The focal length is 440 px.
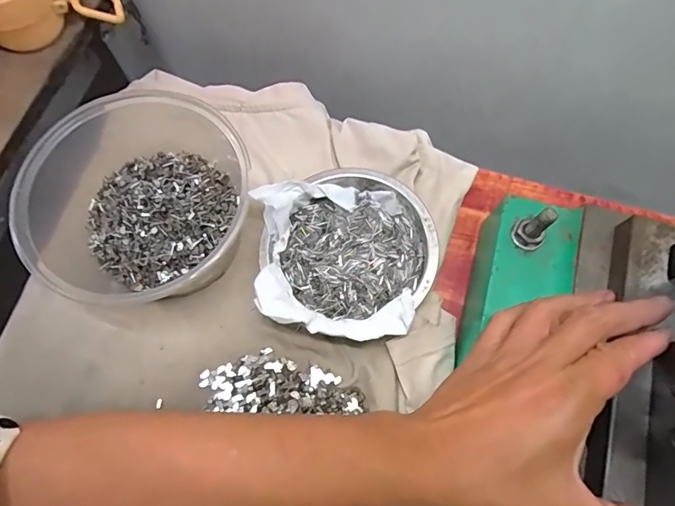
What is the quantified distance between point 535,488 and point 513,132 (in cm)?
34.3

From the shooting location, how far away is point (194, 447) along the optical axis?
0.209m

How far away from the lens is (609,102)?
1.315ft

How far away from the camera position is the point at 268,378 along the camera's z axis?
294 mm

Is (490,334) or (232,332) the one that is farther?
(232,332)

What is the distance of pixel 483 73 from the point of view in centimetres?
39.7

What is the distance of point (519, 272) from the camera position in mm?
278

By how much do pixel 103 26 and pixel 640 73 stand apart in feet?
1.509

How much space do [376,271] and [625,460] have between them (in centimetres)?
17.8

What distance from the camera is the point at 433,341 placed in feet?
0.958

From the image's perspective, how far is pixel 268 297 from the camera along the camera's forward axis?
0.278 meters

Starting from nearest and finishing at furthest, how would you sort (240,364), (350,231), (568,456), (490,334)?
1. (568,456)
2. (490,334)
3. (240,364)
4. (350,231)

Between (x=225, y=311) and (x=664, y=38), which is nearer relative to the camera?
(x=225, y=311)

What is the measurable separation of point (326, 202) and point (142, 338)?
164 millimetres

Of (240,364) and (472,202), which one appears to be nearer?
(240,364)

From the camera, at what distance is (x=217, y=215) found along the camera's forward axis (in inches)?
12.03

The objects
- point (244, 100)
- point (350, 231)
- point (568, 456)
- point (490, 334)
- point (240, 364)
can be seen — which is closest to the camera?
point (568, 456)

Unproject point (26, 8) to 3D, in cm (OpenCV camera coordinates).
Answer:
(-22.0, -17.3, 31.0)

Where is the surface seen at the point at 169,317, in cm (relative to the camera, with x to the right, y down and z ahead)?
(-12.1, 4.7, 31.4)

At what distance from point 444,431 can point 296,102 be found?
0.271 meters

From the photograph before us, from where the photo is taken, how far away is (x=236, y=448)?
0.692ft

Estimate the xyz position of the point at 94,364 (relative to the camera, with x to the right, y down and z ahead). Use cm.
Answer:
(-16.6, 7.6, 29.8)
